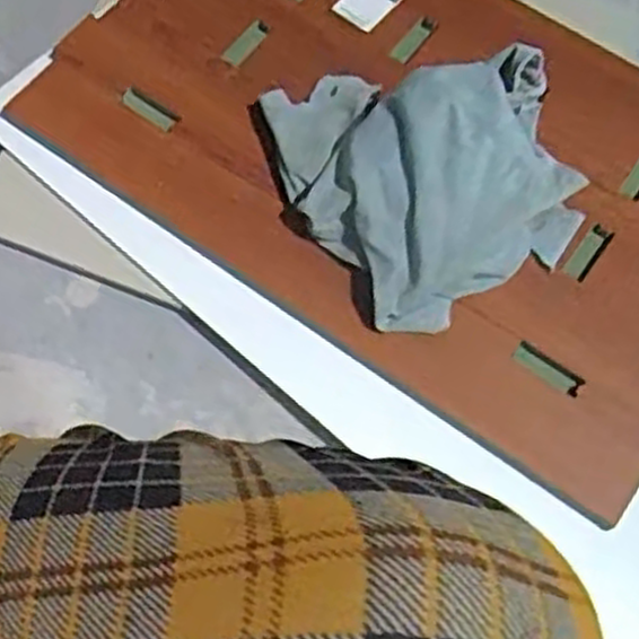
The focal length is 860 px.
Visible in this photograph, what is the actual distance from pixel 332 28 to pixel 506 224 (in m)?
0.245

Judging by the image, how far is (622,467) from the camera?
0.592 meters

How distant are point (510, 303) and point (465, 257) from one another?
51 millimetres

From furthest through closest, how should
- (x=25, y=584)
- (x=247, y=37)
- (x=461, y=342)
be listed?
(x=247, y=37), (x=461, y=342), (x=25, y=584)

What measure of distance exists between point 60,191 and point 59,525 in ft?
1.619

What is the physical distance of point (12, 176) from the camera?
2.221 ft

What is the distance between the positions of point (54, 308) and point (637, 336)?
43.3 centimetres

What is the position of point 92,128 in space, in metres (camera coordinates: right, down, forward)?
(-0.180, -0.150, 0.678)

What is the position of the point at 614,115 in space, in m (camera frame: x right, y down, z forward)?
(0.232, -0.160, 0.702)

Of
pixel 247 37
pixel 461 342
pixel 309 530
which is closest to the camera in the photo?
pixel 309 530

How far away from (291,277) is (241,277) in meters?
0.039

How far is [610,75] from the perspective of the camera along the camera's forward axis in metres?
0.719

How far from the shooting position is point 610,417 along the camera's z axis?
1.981 ft

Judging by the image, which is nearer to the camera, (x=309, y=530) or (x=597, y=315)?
(x=309, y=530)

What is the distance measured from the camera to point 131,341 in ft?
2.115

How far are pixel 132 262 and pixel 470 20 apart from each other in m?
0.341

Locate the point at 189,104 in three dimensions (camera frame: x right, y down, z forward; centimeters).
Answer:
(-10.4, -16.9, 68.3)

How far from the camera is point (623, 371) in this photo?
0.617 metres

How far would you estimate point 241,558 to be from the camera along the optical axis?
0.195 meters

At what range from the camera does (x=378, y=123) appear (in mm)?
618

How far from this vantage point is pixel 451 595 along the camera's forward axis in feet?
0.596

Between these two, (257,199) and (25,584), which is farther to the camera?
(257,199)

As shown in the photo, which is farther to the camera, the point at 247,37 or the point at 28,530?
the point at 247,37
